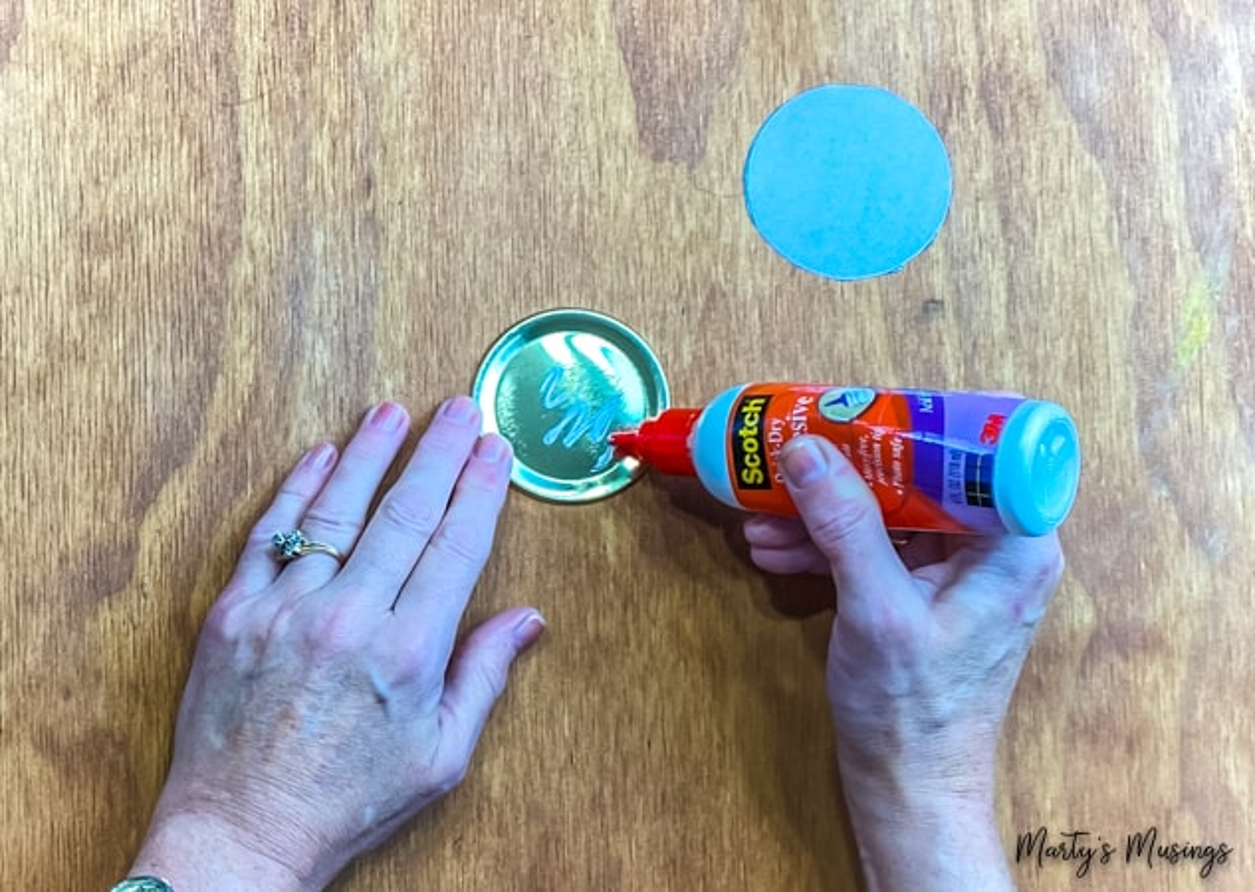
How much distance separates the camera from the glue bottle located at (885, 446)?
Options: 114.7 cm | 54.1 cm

54.1 cm

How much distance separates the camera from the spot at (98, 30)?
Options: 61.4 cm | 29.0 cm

61.4 cm

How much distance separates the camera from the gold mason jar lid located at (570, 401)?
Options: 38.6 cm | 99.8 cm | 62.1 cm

62.1 cm

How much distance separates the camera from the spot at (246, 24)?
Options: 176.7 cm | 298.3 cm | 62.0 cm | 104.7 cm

62.0 cm

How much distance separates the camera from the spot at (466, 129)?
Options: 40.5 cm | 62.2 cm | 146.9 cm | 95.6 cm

62.2 cm

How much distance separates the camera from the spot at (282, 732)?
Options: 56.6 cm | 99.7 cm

56.6 cm

